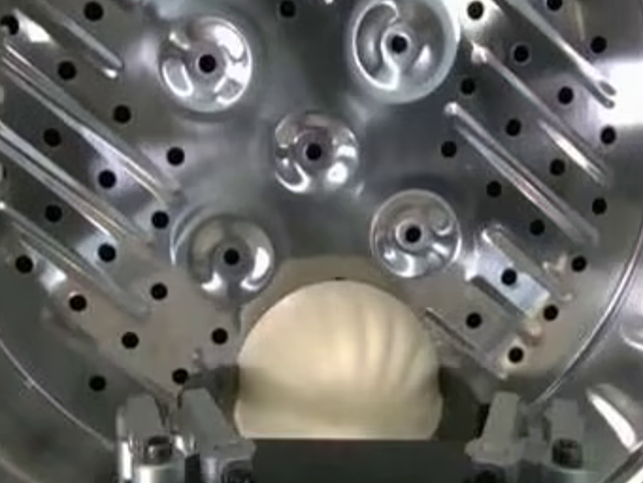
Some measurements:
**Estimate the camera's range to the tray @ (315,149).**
0.24 metres

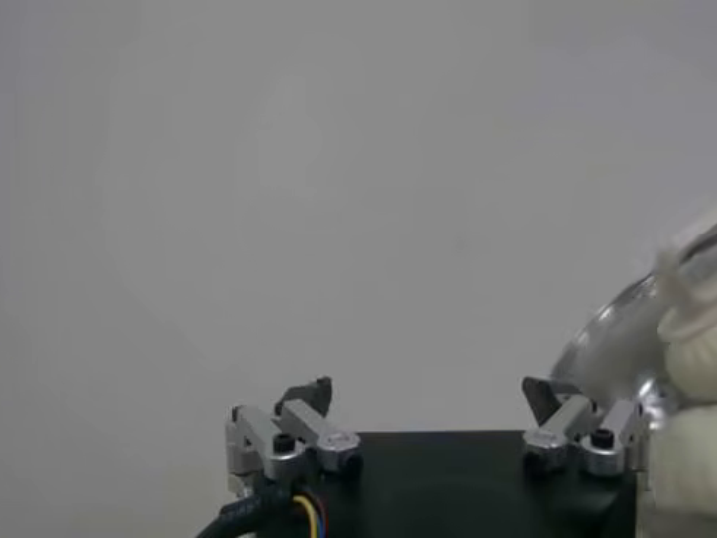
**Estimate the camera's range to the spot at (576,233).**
0.59 metres

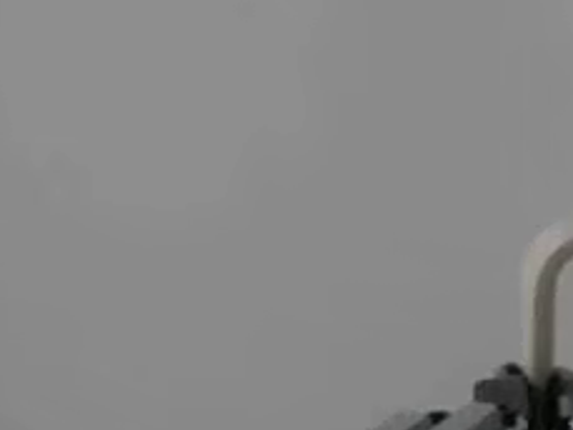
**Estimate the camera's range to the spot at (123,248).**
0.67 metres

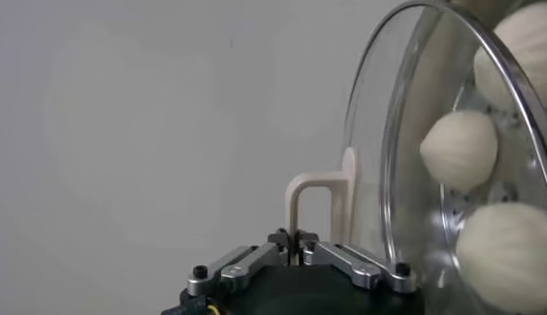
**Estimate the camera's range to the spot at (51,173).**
0.60 metres

